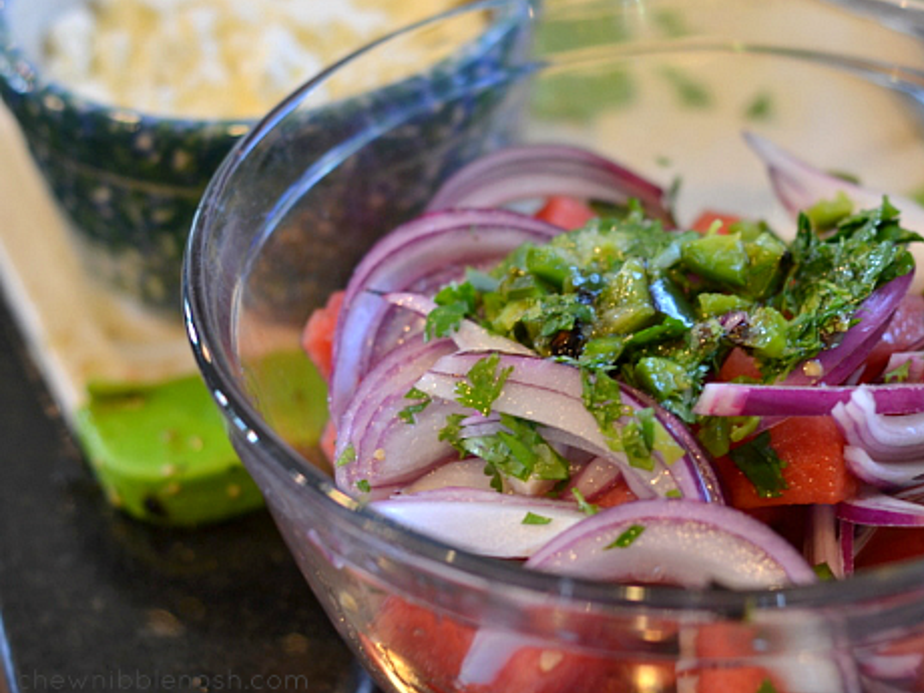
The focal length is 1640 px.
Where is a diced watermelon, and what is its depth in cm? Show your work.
Location: (800, 467)
Edges: (726, 489), (844, 452)
Size in the image = √((844 − 726)² + (489 − 452)²) = 124 px
Physical size ≈ 2.0 cm
Distance = focal length × physical size ÷ size in the image = 1640 × 2.0 ÷ 124 = 26.5 cm
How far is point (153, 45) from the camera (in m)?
0.41
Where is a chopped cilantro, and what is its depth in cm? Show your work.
Location: (673, 308)
Edges: (432, 332), (910, 268)
Size in the image = √((910 − 432)² + (332 − 268)²) = 482 px
Physical size ≈ 8.2 cm
Distance = focal length × physical size ÷ size in the image = 1640 × 8.2 ÷ 482 = 27.9 cm
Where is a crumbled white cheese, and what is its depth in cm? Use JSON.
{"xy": [252, 21], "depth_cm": 41.0}
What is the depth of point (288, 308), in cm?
31.4
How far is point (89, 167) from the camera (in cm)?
36.7
